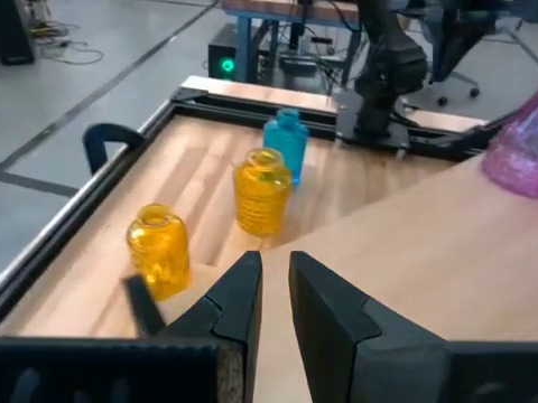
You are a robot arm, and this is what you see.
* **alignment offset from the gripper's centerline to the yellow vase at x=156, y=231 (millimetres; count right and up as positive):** [-98, -88]
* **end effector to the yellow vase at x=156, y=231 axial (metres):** 0.22
